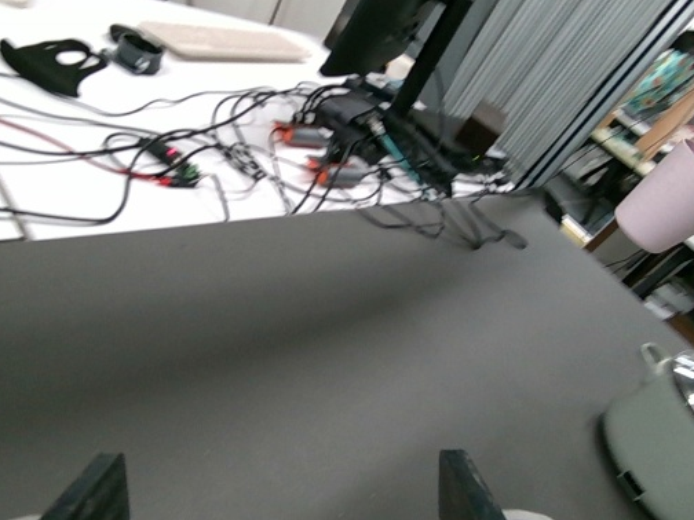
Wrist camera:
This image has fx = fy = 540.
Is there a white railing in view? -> no
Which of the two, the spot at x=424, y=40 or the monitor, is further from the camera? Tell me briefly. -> The spot at x=424, y=40 sits farther back.
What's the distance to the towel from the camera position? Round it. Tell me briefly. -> I don't see the towel anywhere in the frame.
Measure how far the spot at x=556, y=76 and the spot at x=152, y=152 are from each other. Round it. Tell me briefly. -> Somewhere around 81 inches.
